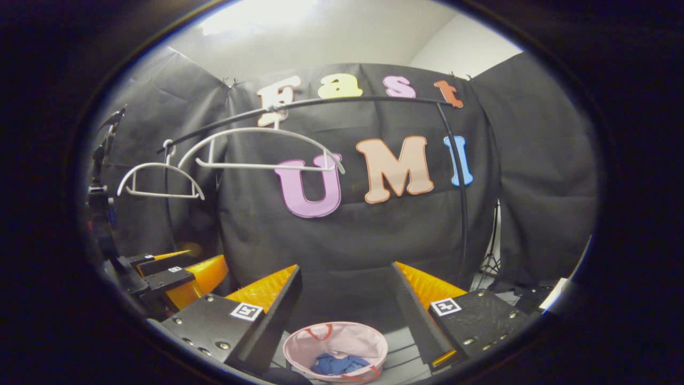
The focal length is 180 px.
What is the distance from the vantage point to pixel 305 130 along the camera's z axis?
0.736 m

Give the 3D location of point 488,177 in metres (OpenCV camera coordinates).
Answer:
(0.898, -0.130, 0.760)

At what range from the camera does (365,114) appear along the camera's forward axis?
2.440 feet

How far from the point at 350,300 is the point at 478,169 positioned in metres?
1.078

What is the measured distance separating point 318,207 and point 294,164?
0.243 metres

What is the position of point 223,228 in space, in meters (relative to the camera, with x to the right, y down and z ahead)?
(-0.567, 0.170, 0.651)

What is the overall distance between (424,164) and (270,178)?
724mm

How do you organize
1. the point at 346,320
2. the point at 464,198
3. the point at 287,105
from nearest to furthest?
the point at 287,105
the point at 464,198
the point at 346,320

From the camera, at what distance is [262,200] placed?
0.731 m

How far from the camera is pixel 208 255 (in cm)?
58.7

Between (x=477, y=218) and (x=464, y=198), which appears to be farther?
(x=477, y=218)

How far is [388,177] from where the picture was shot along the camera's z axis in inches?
28.60

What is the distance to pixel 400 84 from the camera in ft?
2.524

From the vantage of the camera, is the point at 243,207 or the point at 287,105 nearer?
the point at 287,105

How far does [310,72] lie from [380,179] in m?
0.842

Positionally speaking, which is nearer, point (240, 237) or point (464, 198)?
point (464, 198)

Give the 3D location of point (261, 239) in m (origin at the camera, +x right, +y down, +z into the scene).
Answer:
(-0.386, 0.231, 0.723)

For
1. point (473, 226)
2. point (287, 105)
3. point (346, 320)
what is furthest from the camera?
point (473, 226)

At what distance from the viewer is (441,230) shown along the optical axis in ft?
2.408

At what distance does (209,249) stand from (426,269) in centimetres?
108.3

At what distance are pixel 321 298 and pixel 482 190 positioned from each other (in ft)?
3.605

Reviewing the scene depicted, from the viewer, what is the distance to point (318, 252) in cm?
70.9

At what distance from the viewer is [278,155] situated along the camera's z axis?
0.740 meters
